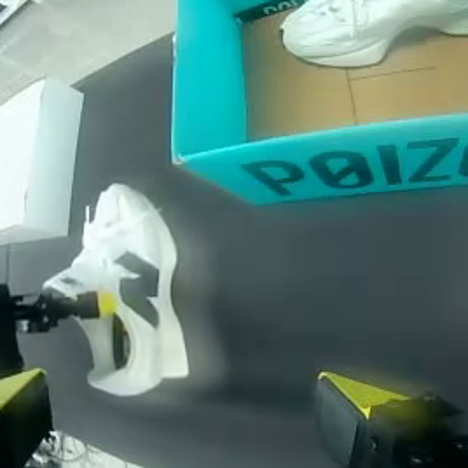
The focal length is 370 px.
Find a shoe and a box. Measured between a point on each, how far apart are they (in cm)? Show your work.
Shoe: at (126, 259), depth: about 45.5 cm
Box: at (18, 158), depth: about 60.5 cm
Gap across the image: about 28.9 cm
Depth gap = 60.5 - 45.5 = 15.0 cm
Straight-line distance = sqrt(gap across the image^2 + depth gap^2) = sqrt(28.9^2 + 15.0^2) = 32.6 cm
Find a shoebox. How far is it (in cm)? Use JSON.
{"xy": [275, 152], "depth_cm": 27.8}
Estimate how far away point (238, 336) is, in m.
0.43
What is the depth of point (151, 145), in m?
0.55
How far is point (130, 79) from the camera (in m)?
0.60
